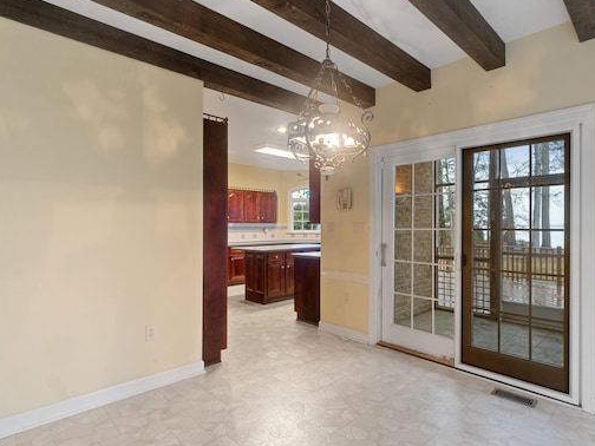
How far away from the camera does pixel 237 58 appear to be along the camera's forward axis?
280 centimetres

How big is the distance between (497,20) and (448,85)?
68cm

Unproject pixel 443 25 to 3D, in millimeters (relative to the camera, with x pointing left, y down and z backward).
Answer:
(-942, -1270, -2197)

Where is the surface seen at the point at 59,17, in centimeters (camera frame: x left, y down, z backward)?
(156, -136, -246)

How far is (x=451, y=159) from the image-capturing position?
310cm

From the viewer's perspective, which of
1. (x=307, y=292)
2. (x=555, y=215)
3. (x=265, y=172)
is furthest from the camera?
(x=265, y=172)

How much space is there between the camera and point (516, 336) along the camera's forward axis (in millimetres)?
2648

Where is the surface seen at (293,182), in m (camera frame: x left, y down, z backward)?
(0.07, -0.98, -8.51)

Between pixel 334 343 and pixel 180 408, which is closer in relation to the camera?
pixel 180 408

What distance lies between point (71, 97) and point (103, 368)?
193 cm

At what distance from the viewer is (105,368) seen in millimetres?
2660

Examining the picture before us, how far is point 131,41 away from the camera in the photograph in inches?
108

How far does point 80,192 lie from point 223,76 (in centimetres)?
156

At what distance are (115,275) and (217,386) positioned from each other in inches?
46.0

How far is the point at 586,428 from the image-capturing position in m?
2.05

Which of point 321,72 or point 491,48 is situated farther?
point 491,48

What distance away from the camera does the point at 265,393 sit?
8.78 ft

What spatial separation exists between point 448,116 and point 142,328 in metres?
3.12

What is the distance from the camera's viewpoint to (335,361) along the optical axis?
10.6ft

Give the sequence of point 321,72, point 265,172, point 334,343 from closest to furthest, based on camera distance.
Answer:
point 321,72 < point 334,343 < point 265,172

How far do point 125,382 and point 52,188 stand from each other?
1.50m

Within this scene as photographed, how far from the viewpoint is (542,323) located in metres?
2.52
